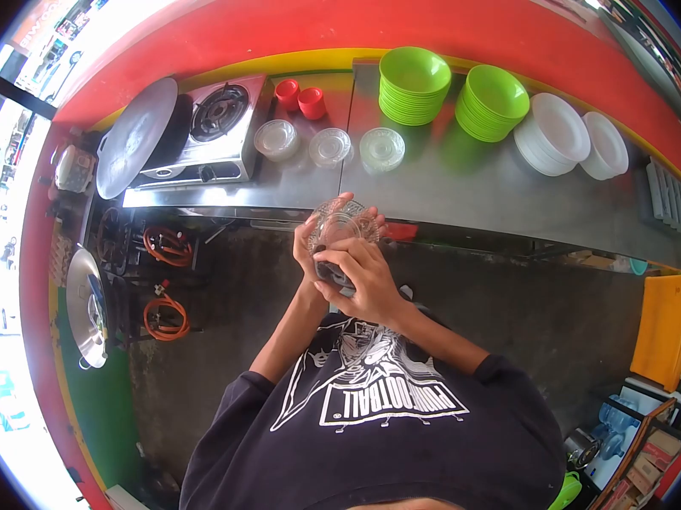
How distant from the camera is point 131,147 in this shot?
0.733 m

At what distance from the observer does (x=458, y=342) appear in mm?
359

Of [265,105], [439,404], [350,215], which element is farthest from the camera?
[265,105]

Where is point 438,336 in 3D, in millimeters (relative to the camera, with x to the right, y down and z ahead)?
(145, 121, 357)

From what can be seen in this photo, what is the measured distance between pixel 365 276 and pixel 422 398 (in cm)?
16.4

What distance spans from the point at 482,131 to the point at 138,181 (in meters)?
1.174

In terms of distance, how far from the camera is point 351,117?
780 mm

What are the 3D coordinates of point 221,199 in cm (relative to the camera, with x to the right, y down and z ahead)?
(-38.6, -17.9, 77.0)

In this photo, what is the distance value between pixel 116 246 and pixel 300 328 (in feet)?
4.563

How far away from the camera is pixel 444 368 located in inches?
13.89

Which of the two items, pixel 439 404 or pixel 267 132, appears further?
pixel 267 132

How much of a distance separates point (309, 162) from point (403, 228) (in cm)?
69.7

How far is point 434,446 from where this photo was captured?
6.73 inches

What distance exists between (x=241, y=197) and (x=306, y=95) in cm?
36.8

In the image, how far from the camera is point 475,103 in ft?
1.602

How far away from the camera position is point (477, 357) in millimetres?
356

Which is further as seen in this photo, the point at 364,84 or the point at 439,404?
the point at 364,84

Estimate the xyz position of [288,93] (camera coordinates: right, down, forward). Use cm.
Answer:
(-15.7, -47.7, 65.5)

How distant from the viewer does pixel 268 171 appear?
2.469 feet

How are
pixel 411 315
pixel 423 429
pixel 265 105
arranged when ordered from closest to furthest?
pixel 423 429, pixel 411 315, pixel 265 105

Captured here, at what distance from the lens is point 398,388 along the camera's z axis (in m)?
0.254

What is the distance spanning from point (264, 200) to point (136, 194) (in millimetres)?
704

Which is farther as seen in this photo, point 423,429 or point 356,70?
point 356,70
